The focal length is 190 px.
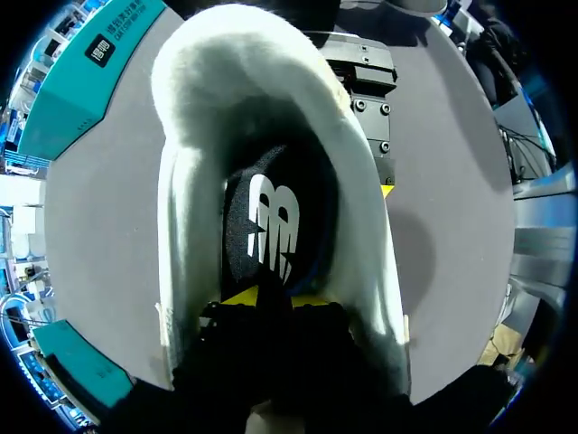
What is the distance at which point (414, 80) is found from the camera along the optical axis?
13.2cm

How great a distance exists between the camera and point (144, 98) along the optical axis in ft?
0.51

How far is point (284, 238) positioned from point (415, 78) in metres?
0.23

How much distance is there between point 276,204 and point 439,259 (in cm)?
15.6

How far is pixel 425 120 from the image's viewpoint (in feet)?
0.43

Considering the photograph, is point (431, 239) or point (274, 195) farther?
point (431, 239)

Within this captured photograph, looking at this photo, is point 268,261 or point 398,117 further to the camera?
point 398,117

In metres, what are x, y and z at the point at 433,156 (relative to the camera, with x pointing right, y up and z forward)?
(0.140, 0.055, 0.131)

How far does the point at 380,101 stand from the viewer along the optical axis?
0.07 metres

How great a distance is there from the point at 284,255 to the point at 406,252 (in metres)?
0.11

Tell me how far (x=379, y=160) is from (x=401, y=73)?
0.16 m

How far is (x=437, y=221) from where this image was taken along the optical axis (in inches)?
5.11

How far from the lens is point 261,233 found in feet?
0.33

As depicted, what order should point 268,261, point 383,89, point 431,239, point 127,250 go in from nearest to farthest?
point 383,89
point 268,261
point 431,239
point 127,250

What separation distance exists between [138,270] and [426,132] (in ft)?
1.04

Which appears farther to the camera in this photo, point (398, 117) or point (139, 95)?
point (139, 95)

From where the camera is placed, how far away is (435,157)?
0.429 feet

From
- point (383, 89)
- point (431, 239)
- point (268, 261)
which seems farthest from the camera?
point (431, 239)

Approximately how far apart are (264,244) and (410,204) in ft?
0.40

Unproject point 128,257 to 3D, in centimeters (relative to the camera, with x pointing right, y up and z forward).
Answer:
(-16.3, -4.3, 15.0)

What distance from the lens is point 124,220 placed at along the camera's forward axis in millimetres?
151

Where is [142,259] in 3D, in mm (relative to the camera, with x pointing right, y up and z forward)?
(-139, -43, 149)

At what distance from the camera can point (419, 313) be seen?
0.422 ft
